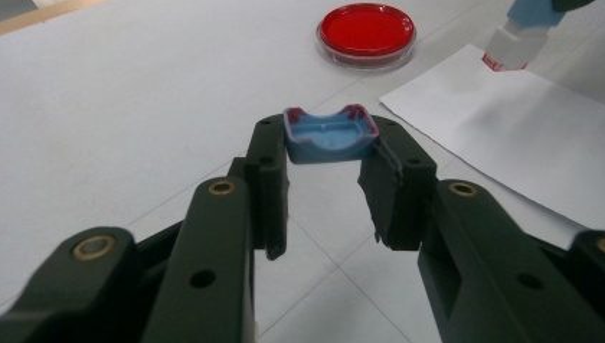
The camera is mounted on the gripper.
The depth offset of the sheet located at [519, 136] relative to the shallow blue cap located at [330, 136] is 10.7 centimeters.
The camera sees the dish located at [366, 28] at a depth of 25.6 centimeters.
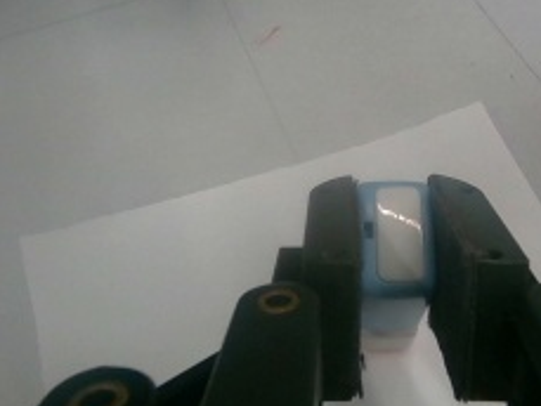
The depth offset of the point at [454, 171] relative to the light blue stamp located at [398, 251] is 6.7 centimeters.
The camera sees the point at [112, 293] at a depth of 15.3 centimeters.
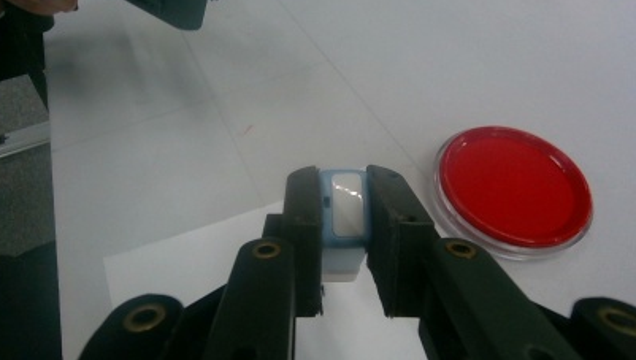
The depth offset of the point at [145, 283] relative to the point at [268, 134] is -5.5 centimeters.
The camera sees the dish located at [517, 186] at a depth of 18.4 centimeters.
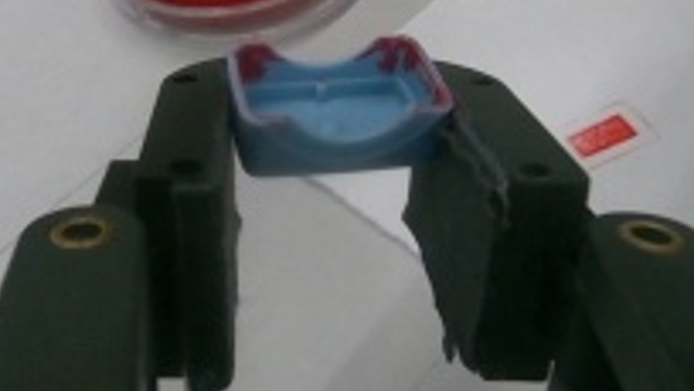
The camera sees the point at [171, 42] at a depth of 20.2 centimeters.
